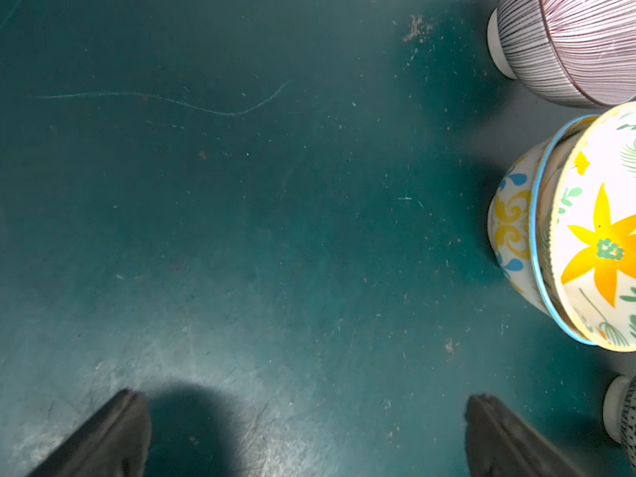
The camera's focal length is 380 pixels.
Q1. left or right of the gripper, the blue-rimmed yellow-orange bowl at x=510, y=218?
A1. right

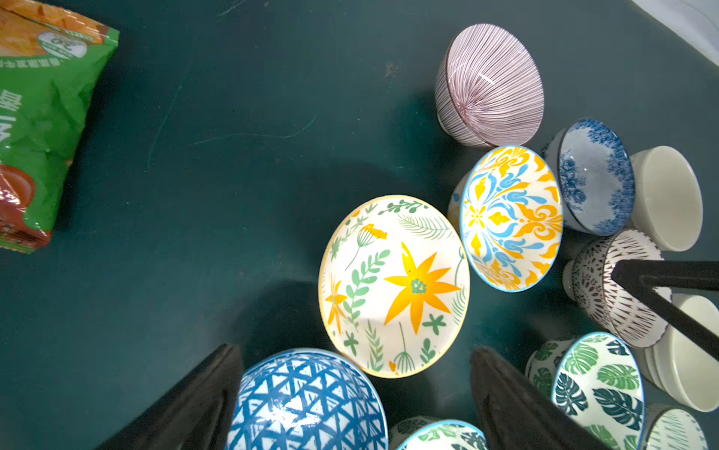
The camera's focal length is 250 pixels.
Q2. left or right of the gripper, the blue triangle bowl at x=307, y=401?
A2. left

